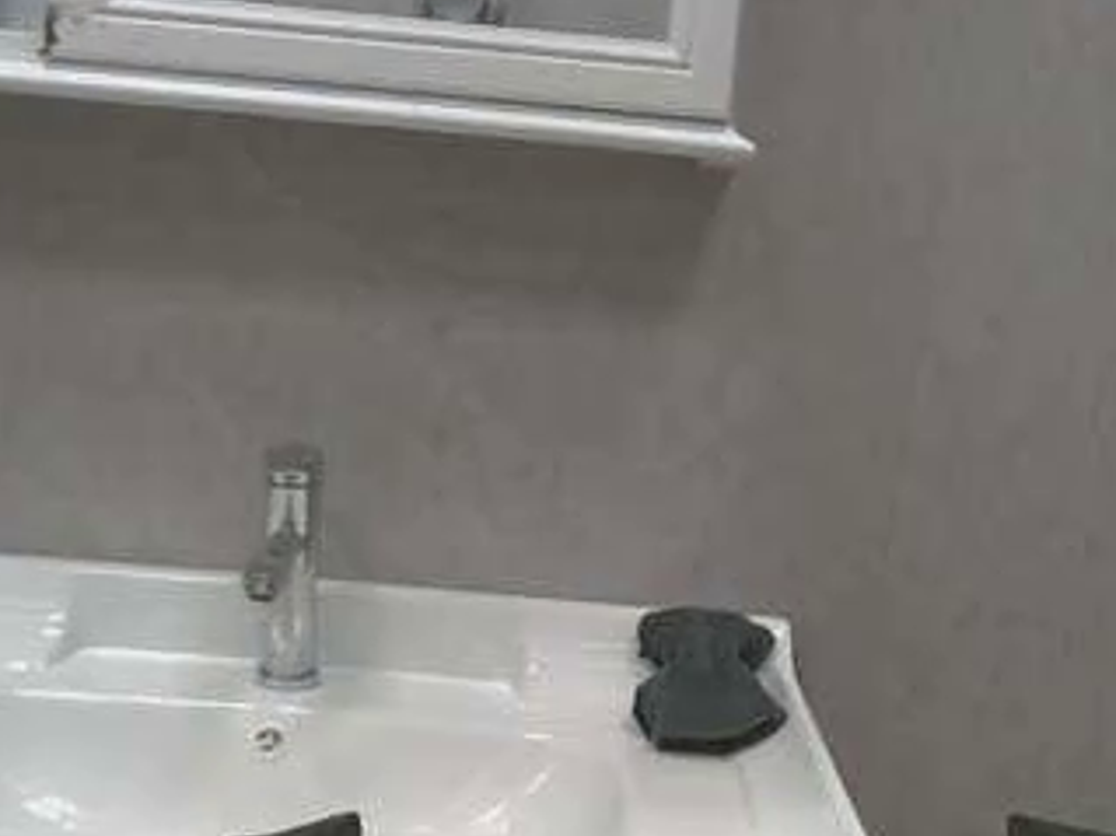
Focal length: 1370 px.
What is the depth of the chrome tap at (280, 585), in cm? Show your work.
Physical size ~ 18.6 cm
Opposite edges: (278, 687), (283, 446)
Size in the image = sqrt((283 - 278)**2 + (687 - 446)**2) = 241 px
Depth = focal length * physical size / size in the image = 1370 * 18.6 / 241 = 105.7 cm
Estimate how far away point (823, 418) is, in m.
1.039
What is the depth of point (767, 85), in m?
0.990
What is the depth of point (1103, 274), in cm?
100.3
